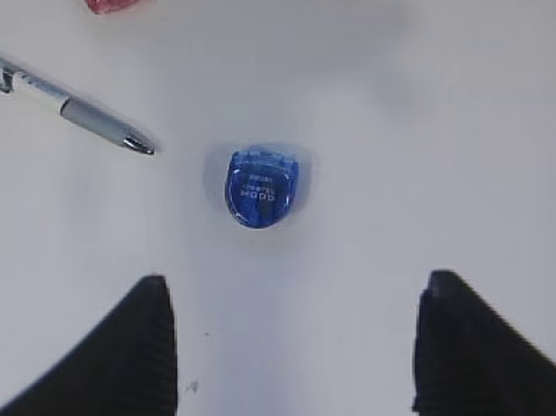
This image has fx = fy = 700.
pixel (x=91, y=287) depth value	40 cm
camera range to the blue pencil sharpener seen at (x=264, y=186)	37 cm
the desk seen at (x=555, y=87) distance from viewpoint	37 cm
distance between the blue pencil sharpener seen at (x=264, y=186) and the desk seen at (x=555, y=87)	16 cm
